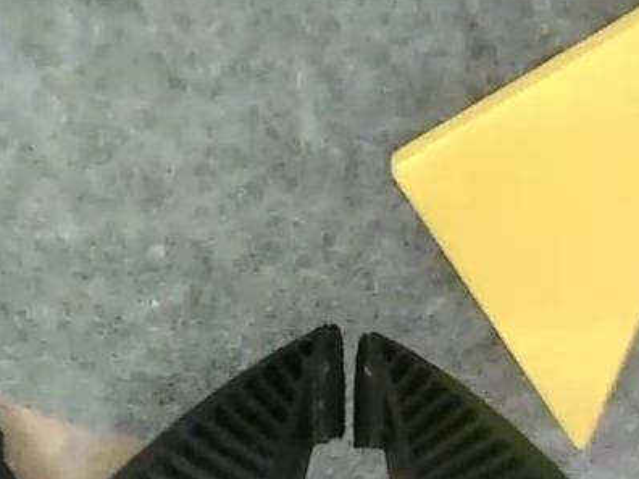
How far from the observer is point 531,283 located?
0.133 meters

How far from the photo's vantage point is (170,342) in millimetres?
150

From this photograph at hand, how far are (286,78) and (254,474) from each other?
65 millimetres

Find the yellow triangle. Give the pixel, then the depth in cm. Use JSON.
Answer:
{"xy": [604, 179], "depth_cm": 12.3}

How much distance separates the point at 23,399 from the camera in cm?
16.2

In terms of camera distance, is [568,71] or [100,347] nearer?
[568,71]

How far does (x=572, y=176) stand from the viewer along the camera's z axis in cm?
12.3

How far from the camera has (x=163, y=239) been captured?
0.140m

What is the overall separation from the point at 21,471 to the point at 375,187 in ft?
0.349

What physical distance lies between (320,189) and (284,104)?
1.7 centimetres

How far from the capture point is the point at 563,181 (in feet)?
0.406

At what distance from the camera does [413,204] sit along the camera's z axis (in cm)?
12.8

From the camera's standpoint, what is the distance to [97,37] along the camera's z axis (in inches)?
4.92

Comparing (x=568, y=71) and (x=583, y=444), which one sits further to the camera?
(x=583, y=444)

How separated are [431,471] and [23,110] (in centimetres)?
9.2

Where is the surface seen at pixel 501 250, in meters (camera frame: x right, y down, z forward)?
(0.033, 0.002, 0.131)

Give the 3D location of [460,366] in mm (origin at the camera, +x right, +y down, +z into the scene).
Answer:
(29, 26, 147)

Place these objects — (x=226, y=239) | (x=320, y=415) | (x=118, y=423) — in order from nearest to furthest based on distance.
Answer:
(x=320, y=415) → (x=226, y=239) → (x=118, y=423)
